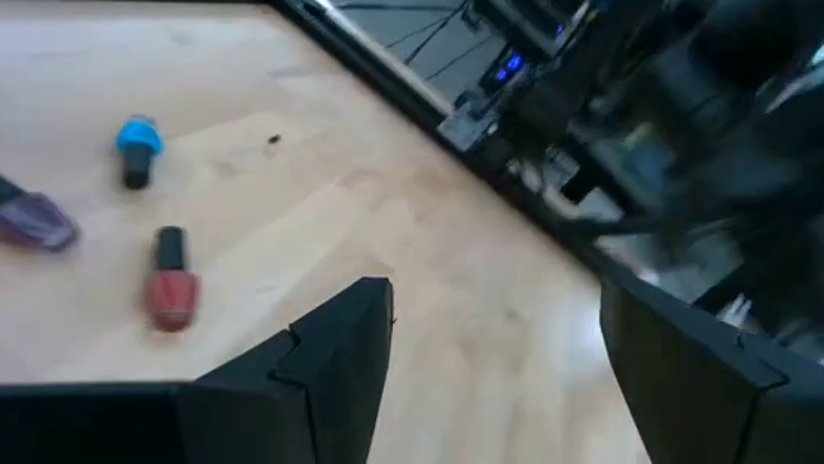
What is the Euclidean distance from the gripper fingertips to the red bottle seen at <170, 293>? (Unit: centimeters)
About 20.9 centimeters straight-line.
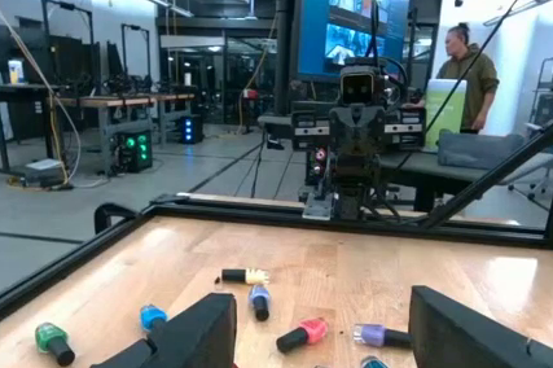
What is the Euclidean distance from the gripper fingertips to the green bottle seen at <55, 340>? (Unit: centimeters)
About 35.8 centimeters straight-line.
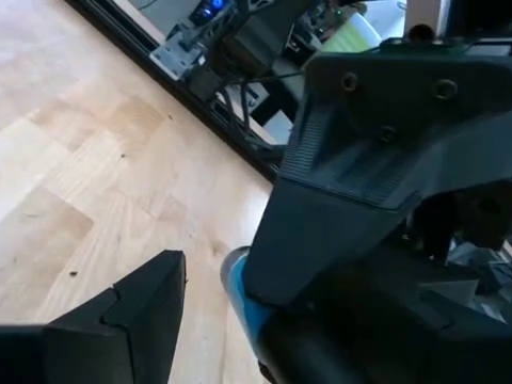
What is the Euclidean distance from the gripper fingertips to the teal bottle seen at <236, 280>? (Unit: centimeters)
About 2.8 centimeters straight-line.
